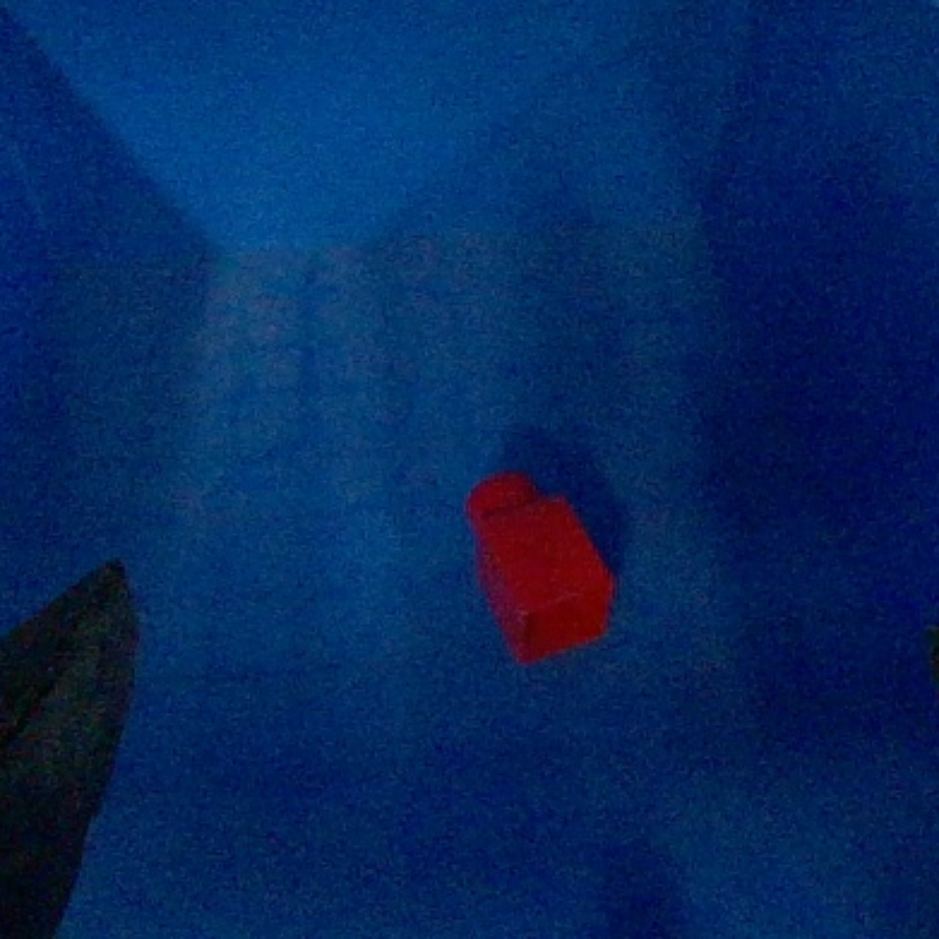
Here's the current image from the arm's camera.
the block_width	4 centimetres
the block estimated length	6 centimetres
